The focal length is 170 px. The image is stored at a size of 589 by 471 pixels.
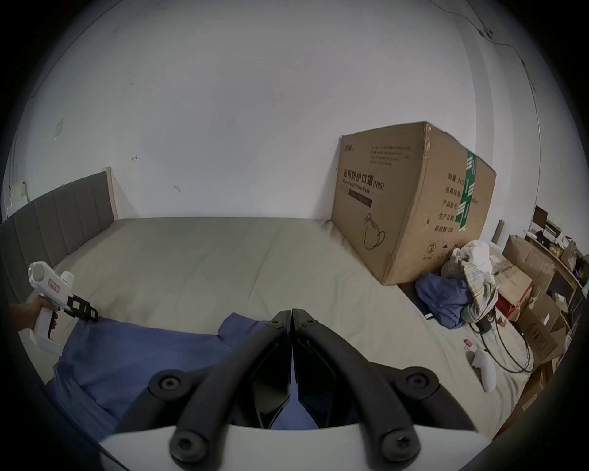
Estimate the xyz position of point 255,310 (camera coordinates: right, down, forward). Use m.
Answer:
(-0.091, 0.174, 0.378)

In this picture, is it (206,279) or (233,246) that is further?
(233,246)

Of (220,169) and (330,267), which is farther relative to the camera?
(220,169)

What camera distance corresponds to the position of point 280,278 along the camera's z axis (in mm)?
493

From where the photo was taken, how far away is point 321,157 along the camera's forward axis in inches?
34.95

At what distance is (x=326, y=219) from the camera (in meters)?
1.048

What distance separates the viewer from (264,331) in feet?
0.255

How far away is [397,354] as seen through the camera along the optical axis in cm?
27.2

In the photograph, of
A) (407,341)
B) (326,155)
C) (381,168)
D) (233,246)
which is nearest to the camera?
(407,341)

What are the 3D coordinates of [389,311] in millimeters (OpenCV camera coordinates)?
(253, 201, 392)

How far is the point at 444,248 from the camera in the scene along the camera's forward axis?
0.461 metres

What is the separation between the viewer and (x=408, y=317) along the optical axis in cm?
36.7

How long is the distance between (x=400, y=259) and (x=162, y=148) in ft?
4.079

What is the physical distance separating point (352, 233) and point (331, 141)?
1.717ft

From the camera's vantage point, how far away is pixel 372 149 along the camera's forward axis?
22.06 inches

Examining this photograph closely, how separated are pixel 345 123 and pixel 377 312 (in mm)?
923

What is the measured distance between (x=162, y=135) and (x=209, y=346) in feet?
3.516

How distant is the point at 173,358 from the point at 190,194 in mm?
885

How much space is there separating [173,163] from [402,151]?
107.7 centimetres

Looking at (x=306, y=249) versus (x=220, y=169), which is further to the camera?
(x=220, y=169)

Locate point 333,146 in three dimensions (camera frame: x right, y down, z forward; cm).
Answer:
(21.2, -49.3, 86.7)

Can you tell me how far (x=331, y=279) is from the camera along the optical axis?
1.677 feet

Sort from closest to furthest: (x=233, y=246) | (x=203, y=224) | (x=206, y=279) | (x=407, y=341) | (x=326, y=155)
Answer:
(x=407, y=341) < (x=206, y=279) < (x=233, y=246) < (x=203, y=224) < (x=326, y=155)
